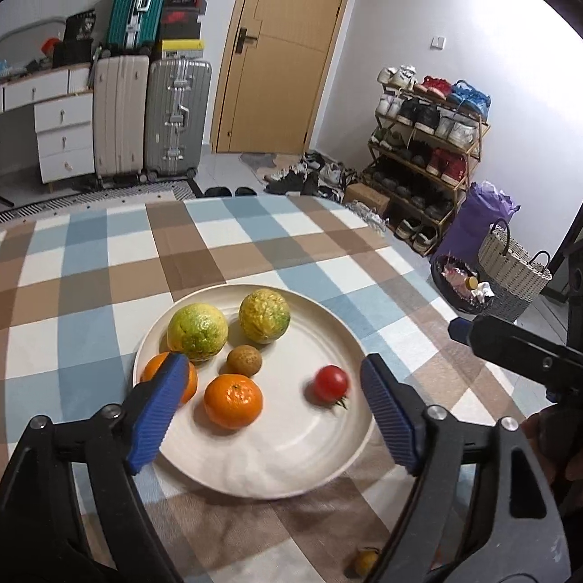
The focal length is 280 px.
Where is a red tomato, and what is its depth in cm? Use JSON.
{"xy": [330, 383], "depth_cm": 24.8}
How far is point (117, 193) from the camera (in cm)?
151.5
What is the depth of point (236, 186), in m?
2.023
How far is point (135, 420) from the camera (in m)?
0.074
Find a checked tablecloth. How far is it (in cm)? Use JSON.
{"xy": [79, 279], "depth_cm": 30.8}
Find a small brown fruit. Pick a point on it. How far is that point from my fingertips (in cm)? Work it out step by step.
Where the fingertips would meet: at (274, 355), depth ≈ 13.1 cm
Small brown fruit: at (243, 360), depth ≈ 24.8 cm
Forward = object depth − fingertip depth = 24.8 − 13.1 = 11.7 cm
Right of the fingertips ≈ -2.9 cm
Down from the fingertips ≈ 3.7 cm
Distance = √(forward² + right² + down²) = √(11.7² + (-2.9)² + 3.7²) = 12.6 cm
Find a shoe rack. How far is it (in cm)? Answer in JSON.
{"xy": [425, 149], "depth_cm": 157.8}
